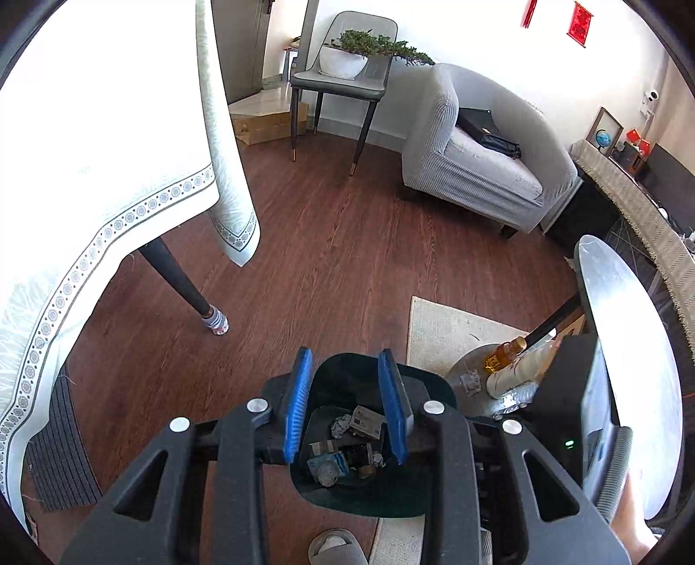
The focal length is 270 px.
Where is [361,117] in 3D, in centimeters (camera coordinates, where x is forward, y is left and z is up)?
(134.8, -9.7, 101.0)

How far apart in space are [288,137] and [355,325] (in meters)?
1.210

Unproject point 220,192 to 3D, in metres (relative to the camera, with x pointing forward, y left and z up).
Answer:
(0.301, 0.161, 0.123)

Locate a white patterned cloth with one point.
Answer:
(109,183)

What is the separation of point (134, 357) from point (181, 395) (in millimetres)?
185

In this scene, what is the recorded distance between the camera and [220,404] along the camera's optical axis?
528 mm

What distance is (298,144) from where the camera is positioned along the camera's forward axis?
130.8 cm

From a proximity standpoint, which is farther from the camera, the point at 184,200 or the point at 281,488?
the point at 281,488

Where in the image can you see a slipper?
[335,548]

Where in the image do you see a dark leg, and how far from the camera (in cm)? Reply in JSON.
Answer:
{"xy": [183, 287], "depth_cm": 44.4}

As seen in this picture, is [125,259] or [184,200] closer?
[184,200]

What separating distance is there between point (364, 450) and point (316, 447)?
0.340 ft

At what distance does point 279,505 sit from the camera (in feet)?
1.373

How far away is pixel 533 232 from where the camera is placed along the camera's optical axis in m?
1.307

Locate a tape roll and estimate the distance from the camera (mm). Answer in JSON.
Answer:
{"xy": [328, 474], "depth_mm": 432}

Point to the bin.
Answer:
(348, 500)

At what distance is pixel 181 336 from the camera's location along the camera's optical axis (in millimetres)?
600

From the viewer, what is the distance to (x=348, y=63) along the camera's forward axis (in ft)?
2.798

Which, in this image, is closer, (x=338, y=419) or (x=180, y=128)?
(x=180, y=128)

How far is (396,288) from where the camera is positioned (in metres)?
0.830

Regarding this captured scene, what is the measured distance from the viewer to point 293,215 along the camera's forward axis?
37.12 inches

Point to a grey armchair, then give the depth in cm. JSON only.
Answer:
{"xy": [487, 165], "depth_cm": 84.0}

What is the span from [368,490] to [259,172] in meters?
1.231
